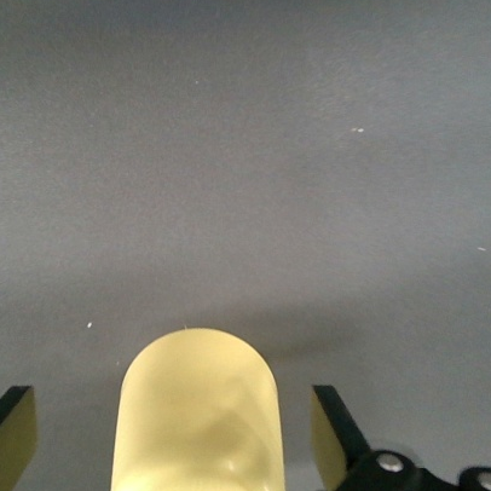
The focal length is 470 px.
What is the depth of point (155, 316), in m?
0.216
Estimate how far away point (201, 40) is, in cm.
19.9
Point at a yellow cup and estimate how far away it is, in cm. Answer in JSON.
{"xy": [197, 454], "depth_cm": 14.0}
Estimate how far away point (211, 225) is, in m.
0.210
